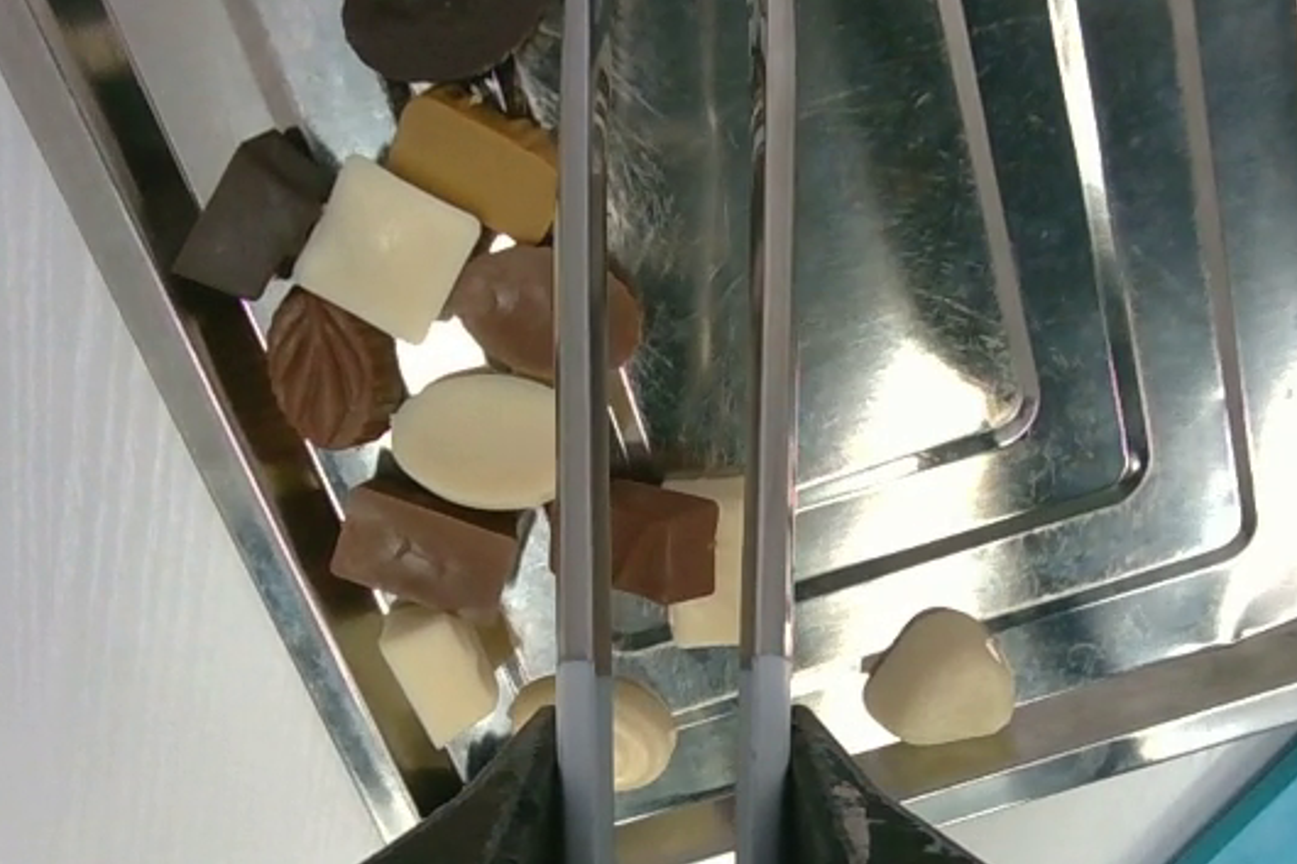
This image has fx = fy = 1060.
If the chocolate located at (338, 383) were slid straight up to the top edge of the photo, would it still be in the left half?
Yes.
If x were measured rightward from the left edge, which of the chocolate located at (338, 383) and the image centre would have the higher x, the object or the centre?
The centre.
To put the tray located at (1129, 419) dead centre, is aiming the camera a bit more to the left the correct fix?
No.
